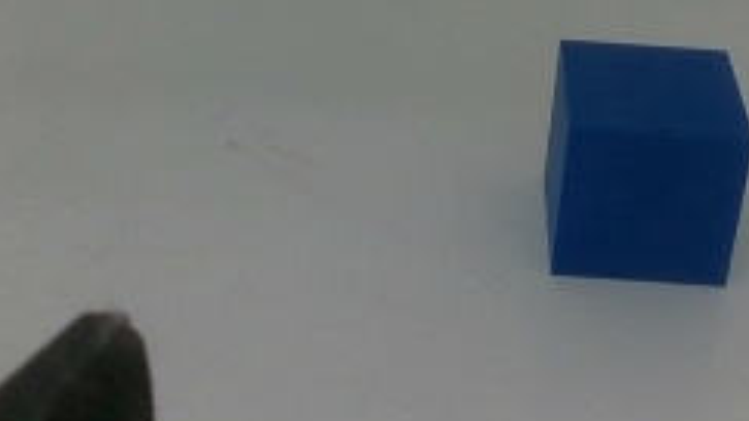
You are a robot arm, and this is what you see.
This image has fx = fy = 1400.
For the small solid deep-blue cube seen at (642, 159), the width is 5.2 centimeters.
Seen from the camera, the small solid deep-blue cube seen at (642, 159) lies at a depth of 37.0 centimeters.
